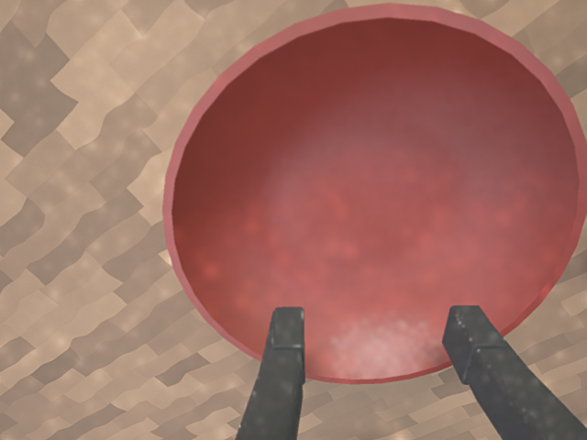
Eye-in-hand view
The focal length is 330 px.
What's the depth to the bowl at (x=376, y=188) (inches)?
The camera is 5.1 in from the bowl at (x=376, y=188).
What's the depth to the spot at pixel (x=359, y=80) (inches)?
The camera is 4.2 in from the spot at pixel (x=359, y=80).
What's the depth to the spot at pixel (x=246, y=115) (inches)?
The camera is 4.2 in from the spot at pixel (x=246, y=115).
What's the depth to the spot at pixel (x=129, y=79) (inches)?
The camera is 4.7 in from the spot at pixel (x=129, y=79).
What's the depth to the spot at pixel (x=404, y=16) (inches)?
The camera is 3.2 in from the spot at pixel (x=404, y=16).
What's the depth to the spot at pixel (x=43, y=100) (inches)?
The camera is 4.9 in from the spot at pixel (x=43, y=100).
